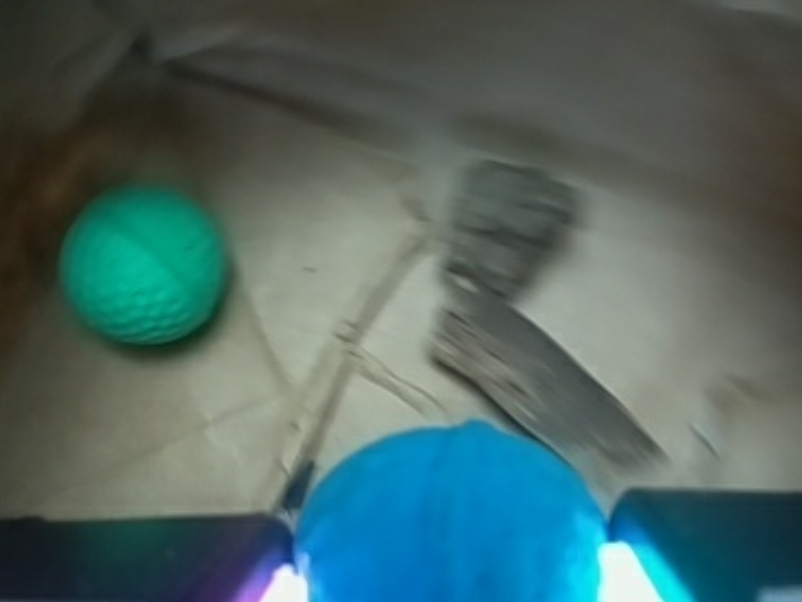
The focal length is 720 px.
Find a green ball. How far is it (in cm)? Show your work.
Pixel: (144, 262)
Edge pixels: (59, 266), (229, 266)
Size in pixels = 229 − 59 = 170 px
Actual size ≈ 4.1 cm
Distance from the camera = focal length × actual size ÷ size in pixels = 720 × 4.1 ÷ 170 = 17.4 cm
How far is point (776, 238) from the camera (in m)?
0.195
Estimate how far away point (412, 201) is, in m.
0.204
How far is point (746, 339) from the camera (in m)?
0.195
